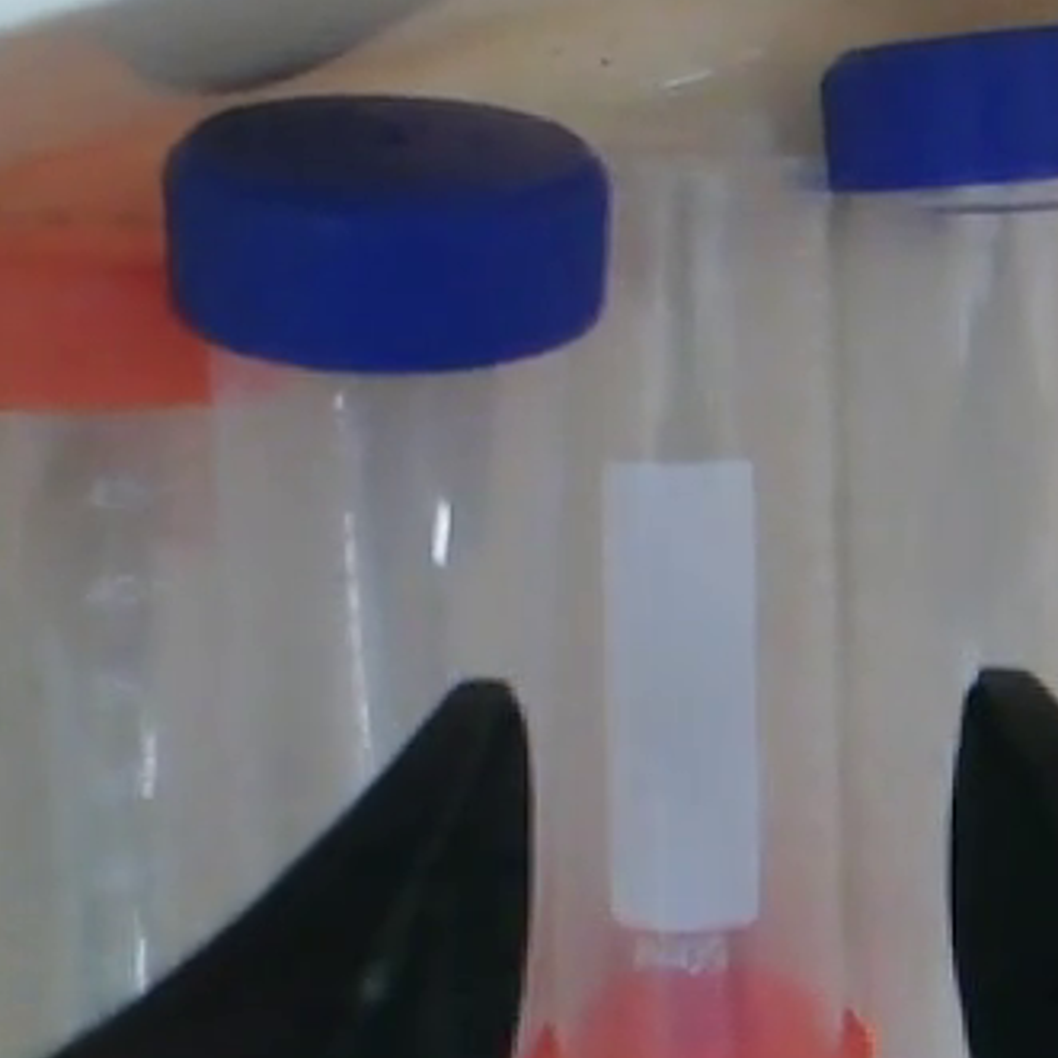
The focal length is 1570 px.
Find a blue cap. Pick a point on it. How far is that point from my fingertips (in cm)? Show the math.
Where the fingertips would meet: at (741, 791), depth ≈ 12.0 cm
Blue cap: at (365, 231), depth ≈ 11.2 cm
Forward = object depth - fingertip depth = 11.2 - 12.0 = -0.8 cm
Right of the fingertips ≈ -2.7 cm
Down from the fingertips ≈ -4.2 cm
Straight-line distance = sqrt(forward^2 + right^2 + down^2) = sqrt((-0.8)^2 + (-2.7)^2 + (-4.2)^2) = 5.1 cm
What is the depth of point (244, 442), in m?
0.152
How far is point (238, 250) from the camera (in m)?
0.115
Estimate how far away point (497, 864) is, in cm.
9.9
